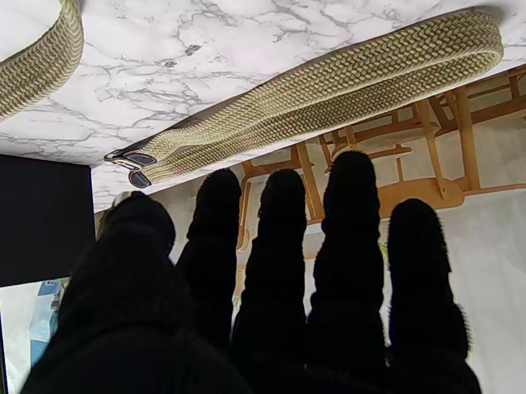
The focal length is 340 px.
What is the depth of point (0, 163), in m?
0.374
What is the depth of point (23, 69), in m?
0.225
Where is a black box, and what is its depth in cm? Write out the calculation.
Position in the image: (6, 233)
Edge pixels: (4, 155), (6, 285)
Size in pixels = √((6 - 4)² + (285 - 155)²) = 130 px
True size ≈ 14.3 cm
Distance from the camera = focal length · true size / size in pixels = 340 · 14.3 / 130 = 37.4 cm
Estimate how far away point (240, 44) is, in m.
0.249
